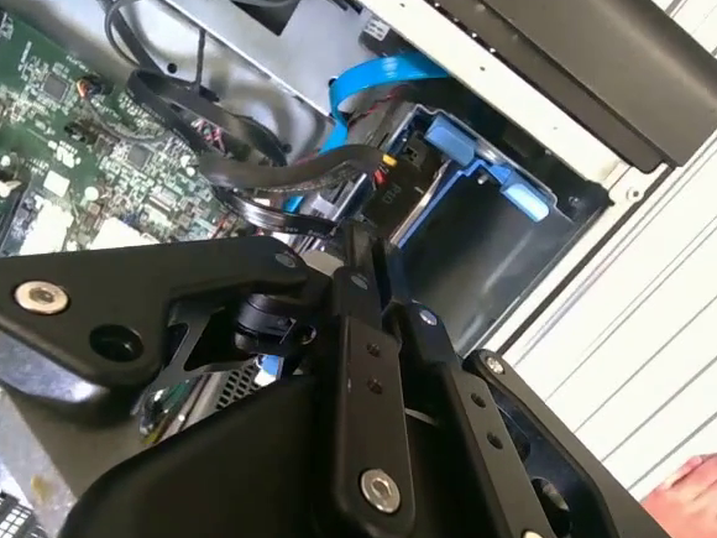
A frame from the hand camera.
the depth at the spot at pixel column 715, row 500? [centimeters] Relative to the camera, the spot at pixel column 715, row 500 sits at a depth of 50.7 centimeters.
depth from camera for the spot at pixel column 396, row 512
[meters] In camera coordinates, the spot at pixel column 396, row 512 has a depth of 0.063 meters.
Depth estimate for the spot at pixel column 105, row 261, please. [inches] The spot at pixel column 105, row 261 appears at a camera distance of 3.3 inches.
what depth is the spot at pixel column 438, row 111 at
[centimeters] The spot at pixel column 438, row 111 sits 15.7 centimeters from the camera.
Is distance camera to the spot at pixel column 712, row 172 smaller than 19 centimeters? Nope
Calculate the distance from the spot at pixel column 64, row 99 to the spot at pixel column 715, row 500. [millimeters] From the spot at pixel column 64, row 99 to the spot at pixel column 715, row 500 it is 676 millimeters.
